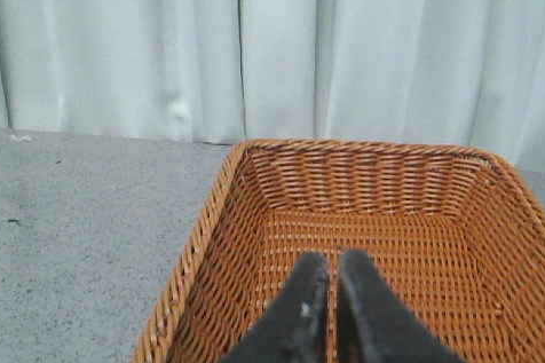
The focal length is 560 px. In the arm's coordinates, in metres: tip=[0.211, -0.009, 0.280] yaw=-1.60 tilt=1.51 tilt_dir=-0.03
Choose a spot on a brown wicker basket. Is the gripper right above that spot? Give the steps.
Brown wicker basket: at (461, 238)
Spot straight below the gripper: below the picture
Error right in the picture: about 0.132 m
Error up in the picture: about 0.307 m
Picture right, in the arm's axes = (cos(yaw), sin(yaw)) = (cos(-1.60), sin(-1.60)) = (-0.029, -1.000)
Picture up, in the arm's axes = (-sin(yaw), cos(yaw)) = (1.000, -0.029)
Move = error right * picture right + error up * picture up = 0.132 * (-0.029, -1.000) + 0.307 * (1.000, -0.029) = (0.303, -0.141) m
Goal = tip + move = (0.211, -0.009) + (0.303, -0.141) = (0.514, -0.150) m
Distance to move = sqrt(0.303^2 + (-0.141)^2) = 0.334 m
Lined up (within 0.02 m)? 0.334 >= 0.02, so no
